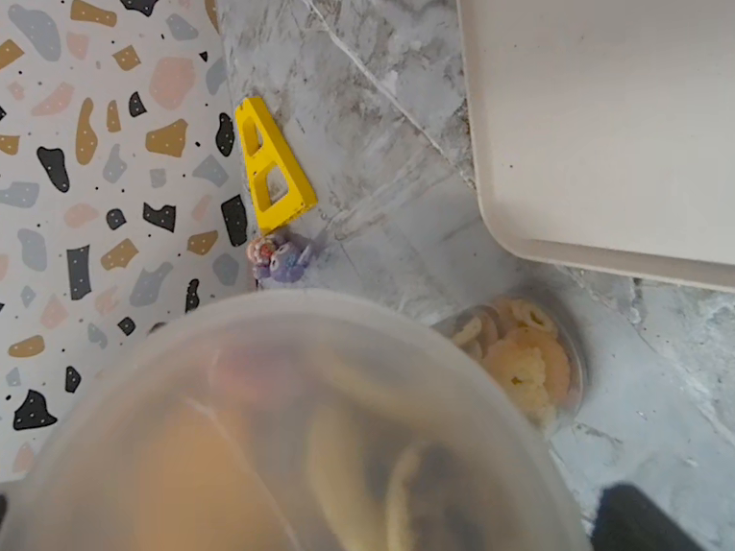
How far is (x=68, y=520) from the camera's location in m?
0.089

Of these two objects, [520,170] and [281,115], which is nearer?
[520,170]

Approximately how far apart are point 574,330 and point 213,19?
53.9cm

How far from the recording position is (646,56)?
0.339 meters

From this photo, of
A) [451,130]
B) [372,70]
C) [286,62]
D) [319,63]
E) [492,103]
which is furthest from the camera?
[286,62]

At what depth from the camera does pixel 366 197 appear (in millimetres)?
547

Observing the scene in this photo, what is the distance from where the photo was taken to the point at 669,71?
33.4 cm

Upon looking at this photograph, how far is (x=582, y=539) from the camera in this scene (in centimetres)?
10.0

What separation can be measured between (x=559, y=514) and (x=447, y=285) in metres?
0.406

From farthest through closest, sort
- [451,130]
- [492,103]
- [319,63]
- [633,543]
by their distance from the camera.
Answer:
[319,63]
[451,130]
[492,103]
[633,543]

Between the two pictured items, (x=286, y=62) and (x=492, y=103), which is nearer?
(x=492, y=103)

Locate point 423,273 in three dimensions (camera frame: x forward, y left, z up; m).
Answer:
(0.520, -0.041, 0.006)

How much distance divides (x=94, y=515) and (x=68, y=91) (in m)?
0.657

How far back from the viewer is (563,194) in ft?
1.314

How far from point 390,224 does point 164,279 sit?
0.338m

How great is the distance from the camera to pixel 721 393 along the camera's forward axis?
37.4 cm

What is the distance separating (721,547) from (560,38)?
27.5 cm

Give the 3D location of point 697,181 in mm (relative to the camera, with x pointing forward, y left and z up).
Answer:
(342, -164, 47)

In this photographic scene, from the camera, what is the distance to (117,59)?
2.195 ft

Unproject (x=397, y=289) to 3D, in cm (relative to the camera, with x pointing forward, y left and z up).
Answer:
(55.1, -2.2, -0.6)

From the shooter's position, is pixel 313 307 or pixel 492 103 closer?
pixel 313 307

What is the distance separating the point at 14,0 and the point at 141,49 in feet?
0.455

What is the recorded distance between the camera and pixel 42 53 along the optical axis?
61.8 cm
